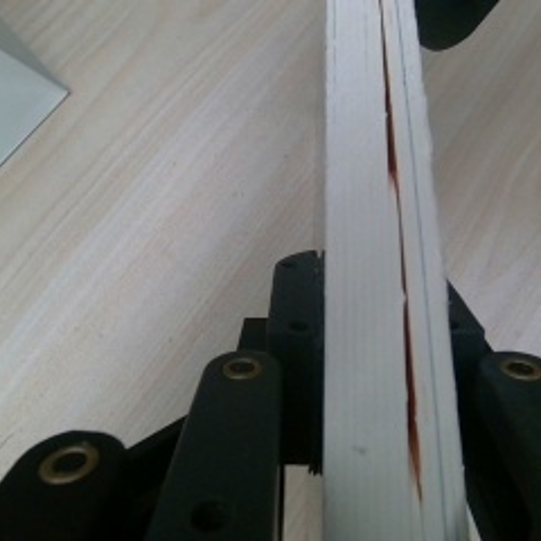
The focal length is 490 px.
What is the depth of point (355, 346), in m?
0.072
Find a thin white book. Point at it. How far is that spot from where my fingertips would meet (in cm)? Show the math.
Where the fingertips would meet: at (352, 303), depth ~ 11.4 cm
Thin white book: at (395, 499), depth ~ 6.3 cm
Forward = object depth - fingertip depth = 6.3 - 11.4 = -5.1 cm
Right of the fingertips ~ 0.1 cm
Down from the fingertips ~ 2.2 cm
Total distance = sqrt(forward**2 + right**2 + down**2) = sqrt((-5.1)**2 + 0.1**2 + 2.2**2) = 5.6 cm
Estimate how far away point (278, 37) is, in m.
0.232
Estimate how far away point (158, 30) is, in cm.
23.2
